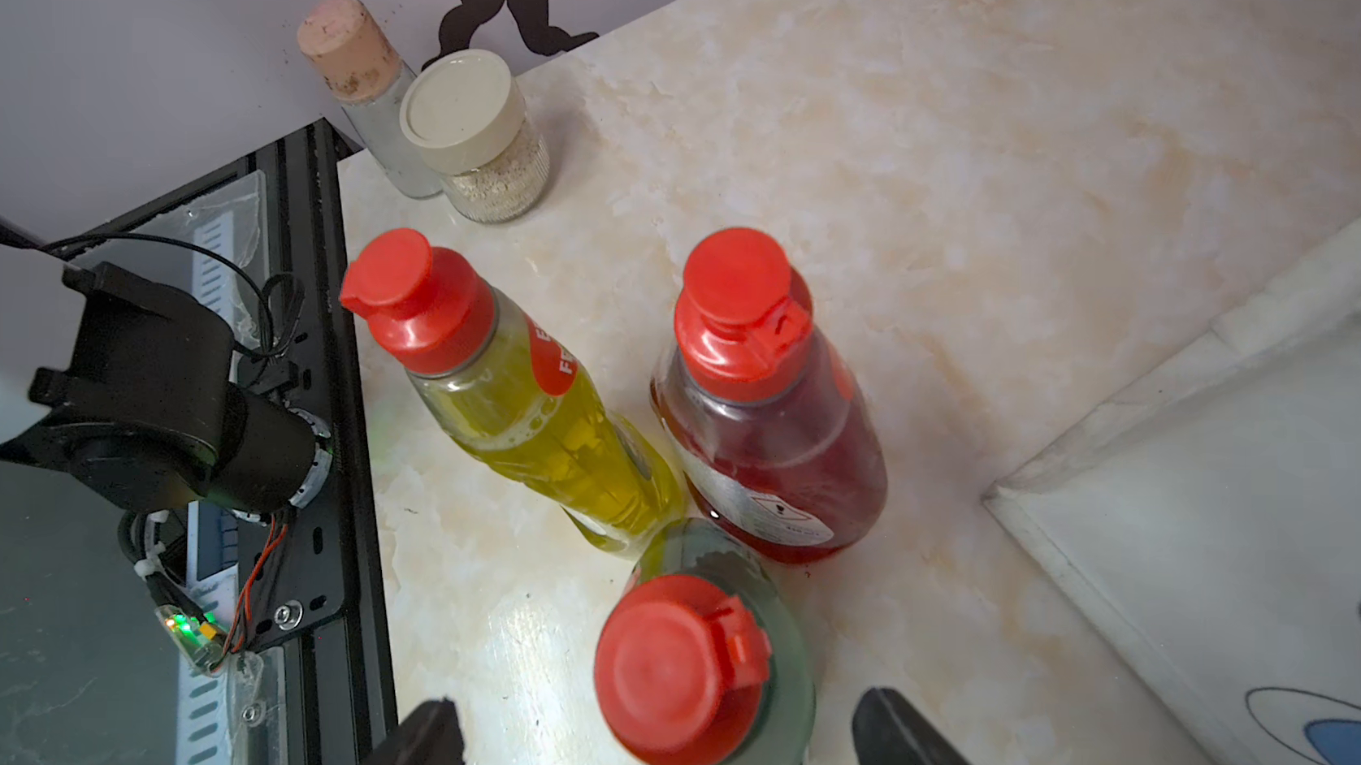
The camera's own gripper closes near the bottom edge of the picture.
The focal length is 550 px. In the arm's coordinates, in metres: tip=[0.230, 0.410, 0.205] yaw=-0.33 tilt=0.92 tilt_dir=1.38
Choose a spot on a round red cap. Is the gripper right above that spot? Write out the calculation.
Round red cap: pixel (741, 312)
Where the gripper would land: (662, 729)
Error right in the picture: about 0.018 m
Error up in the picture: about 0.065 m
Picture right, in the arm's axes = (cos(yaw), sin(yaw)) = (cos(-0.33), sin(-0.33)) = (0.946, -0.324)
Picture up, in the arm's axes = (-sin(yaw), cos(yaw)) = (0.324, 0.946)
Move = error right * picture right + error up * picture up = 0.018 * (0.946, -0.324) + 0.065 * (0.324, 0.946) = (0.038, 0.056) m
Goal = tip + move = (0.230, 0.410) + (0.038, 0.056) = (0.268, 0.466) m
Distance to move = sqrt(0.038^2 + 0.056^2) = 0.068 m
Lined up (within 0.02 m)? 0.068 >= 0.02, so no
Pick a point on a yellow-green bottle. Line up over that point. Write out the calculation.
Yellow-green bottle: pixel (509, 393)
Where the gripper would land: (662, 729)
Error right in the picture: about -0.048 m
Error up in the picture: about 0.076 m
Picture right, in the arm's axes = (cos(yaw), sin(yaw)) = (cos(-0.33), sin(-0.33)) = (0.946, -0.324)
Picture up, in the arm's axes = (-sin(yaw), cos(yaw)) = (0.324, 0.946)
Move = error right * picture right + error up * picture up = -0.048 * (0.946, -0.324) + 0.076 * (0.324, 0.946) = (-0.021, 0.087) m
Goal = tip + move = (0.230, 0.410) + (-0.021, 0.087) = (0.209, 0.497) m
Distance to move = sqrt((-0.021)^2 + 0.087^2) = 0.089 m
Lined up before the move (within 0.02 m)? 0.089 >= 0.02, so no
